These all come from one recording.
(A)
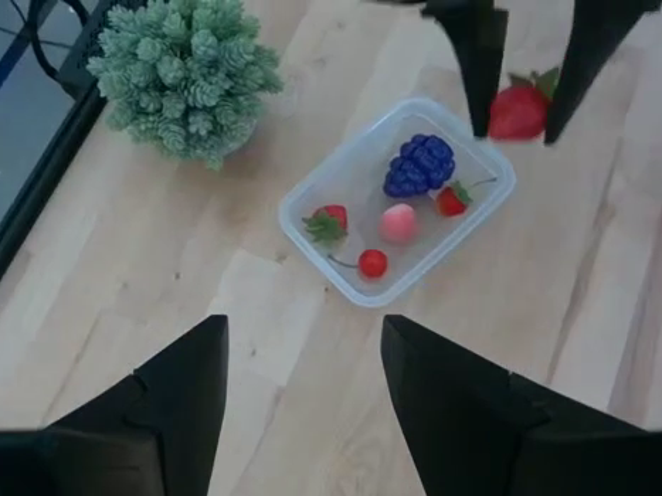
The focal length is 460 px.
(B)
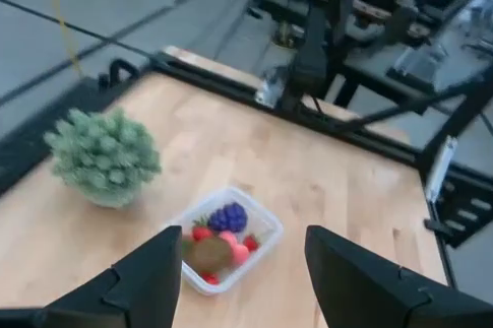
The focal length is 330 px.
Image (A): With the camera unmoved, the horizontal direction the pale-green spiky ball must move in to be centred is right.
